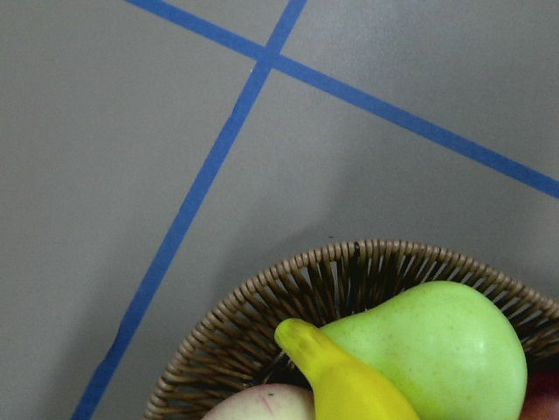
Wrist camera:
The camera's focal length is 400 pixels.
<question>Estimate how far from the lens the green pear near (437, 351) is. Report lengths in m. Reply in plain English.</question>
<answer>The green pear near (437, 351) is at a depth of 0.156 metres.</answer>
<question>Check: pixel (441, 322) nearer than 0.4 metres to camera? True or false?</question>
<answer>True.</answer>
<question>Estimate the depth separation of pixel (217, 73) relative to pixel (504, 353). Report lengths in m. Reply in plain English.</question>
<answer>From the viewpoint, pixel (217, 73) is farther than pixel (504, 353) by approximately 0.087 metres.</answer>
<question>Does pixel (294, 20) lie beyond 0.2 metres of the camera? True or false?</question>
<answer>True.</answer>
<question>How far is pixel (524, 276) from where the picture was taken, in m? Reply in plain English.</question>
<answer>From the look of it, pixel (524, 276) is 0.234 metres from the camera.</answer>
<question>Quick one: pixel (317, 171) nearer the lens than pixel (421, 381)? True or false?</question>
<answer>False.</answer>
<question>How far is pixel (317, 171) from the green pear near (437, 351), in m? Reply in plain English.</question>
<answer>The distance from pixel (317, 171) to the green pear near (437, 351) is 0.120 metres.</answer>
